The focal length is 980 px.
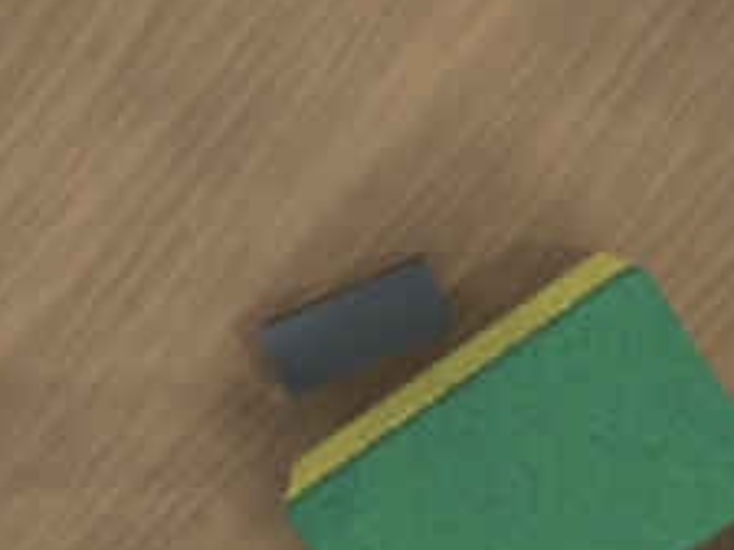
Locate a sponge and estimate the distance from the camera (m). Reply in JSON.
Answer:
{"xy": [529, 479], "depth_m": 0.221}

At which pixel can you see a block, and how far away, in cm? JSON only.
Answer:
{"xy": [355, 325], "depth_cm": 23.9}

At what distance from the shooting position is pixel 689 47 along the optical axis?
244 millimetres

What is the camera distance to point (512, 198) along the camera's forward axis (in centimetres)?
24.8

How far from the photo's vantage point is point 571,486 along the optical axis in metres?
0.222

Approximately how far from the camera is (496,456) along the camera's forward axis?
221 mm
